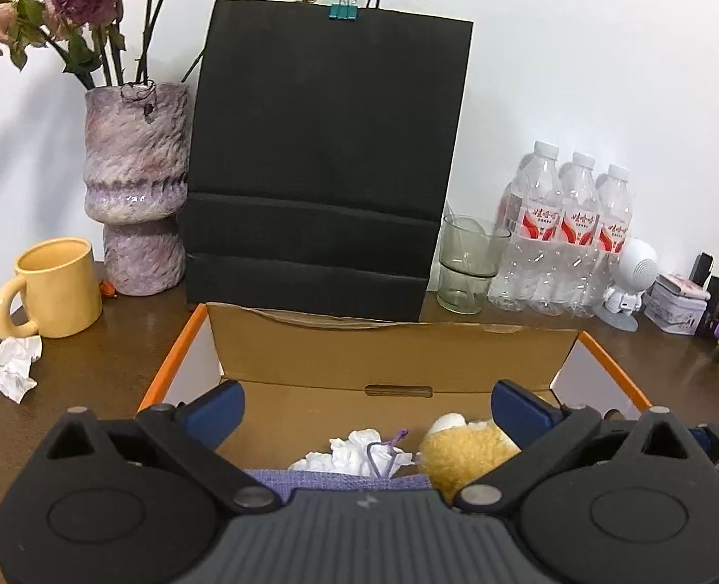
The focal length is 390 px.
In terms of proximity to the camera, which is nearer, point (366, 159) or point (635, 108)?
point (366, 159)

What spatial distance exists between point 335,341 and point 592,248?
388mm

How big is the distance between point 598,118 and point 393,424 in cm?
48.8

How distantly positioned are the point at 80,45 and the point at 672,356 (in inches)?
33.89

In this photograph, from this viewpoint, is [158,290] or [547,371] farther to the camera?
[158,290]

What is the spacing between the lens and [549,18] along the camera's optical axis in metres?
0.373

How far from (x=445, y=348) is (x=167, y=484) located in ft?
0.909

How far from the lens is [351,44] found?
1.017ft

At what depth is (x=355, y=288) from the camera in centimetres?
40.6

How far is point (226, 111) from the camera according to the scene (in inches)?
12.83

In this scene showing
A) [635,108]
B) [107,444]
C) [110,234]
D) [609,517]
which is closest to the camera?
[609,517]

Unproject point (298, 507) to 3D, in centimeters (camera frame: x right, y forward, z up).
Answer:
(-1.0, 5.7, -3.6)

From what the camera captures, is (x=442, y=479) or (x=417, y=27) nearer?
(x=442, y=479)

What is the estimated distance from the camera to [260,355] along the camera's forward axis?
30.5cm

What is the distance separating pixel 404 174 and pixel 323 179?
7.7 cm

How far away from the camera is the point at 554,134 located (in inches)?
17.64

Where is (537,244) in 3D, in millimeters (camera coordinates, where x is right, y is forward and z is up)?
(227, 458, 61)

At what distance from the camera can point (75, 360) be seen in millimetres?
295

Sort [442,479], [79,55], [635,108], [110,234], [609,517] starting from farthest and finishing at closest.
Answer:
[635,108]
[110,234]
[79,55]
[442,479]
[609,517]

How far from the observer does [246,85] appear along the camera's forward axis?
31.8cm

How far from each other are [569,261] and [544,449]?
481mm

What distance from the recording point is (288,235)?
381mm

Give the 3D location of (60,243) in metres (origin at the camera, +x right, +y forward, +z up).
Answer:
(-0.347, 0.350, 0.055)
